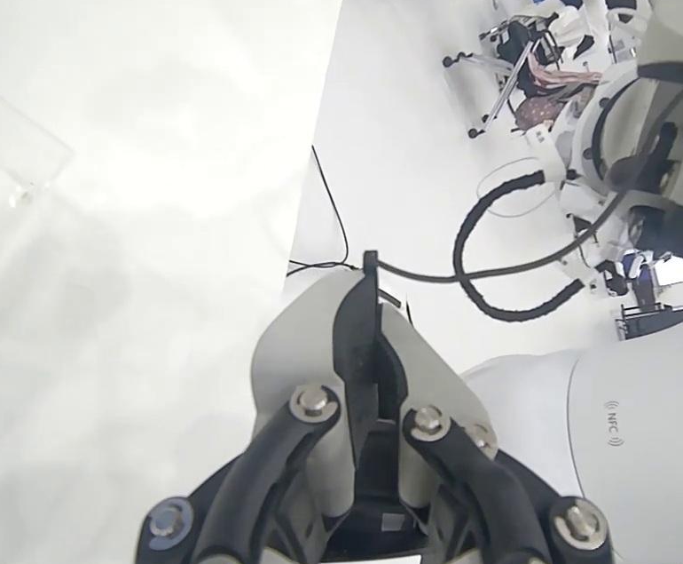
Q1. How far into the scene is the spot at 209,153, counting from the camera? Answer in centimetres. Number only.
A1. 31.7

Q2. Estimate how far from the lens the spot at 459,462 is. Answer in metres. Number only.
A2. 0.075

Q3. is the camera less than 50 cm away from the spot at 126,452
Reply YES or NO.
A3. YES

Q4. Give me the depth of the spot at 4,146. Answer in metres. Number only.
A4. 0.216

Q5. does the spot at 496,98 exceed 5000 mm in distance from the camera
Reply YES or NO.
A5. NO

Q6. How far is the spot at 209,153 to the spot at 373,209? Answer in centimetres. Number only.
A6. 157.8

